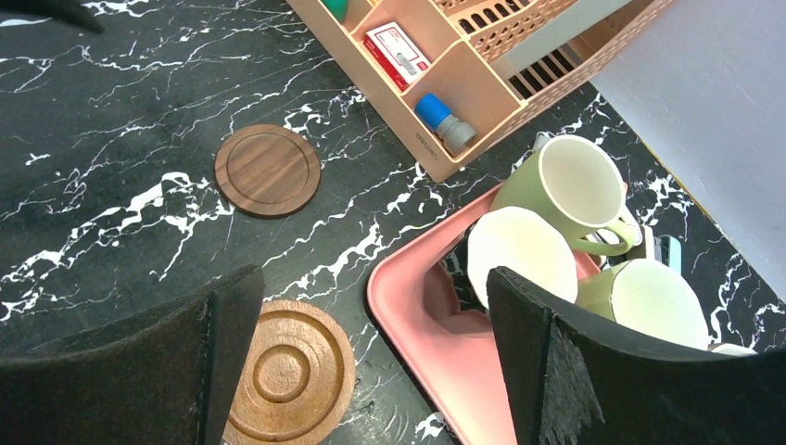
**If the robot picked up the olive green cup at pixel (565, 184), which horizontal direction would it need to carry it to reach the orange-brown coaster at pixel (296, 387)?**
Left.

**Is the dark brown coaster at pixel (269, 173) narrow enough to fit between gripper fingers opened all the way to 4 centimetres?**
No.

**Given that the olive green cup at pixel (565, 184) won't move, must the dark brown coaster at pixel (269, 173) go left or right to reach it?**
Right.

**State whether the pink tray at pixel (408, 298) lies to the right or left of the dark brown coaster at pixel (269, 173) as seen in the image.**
Right.

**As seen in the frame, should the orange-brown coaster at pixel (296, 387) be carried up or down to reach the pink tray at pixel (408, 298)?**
Up.

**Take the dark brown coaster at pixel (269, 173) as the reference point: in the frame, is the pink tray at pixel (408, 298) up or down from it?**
Down.

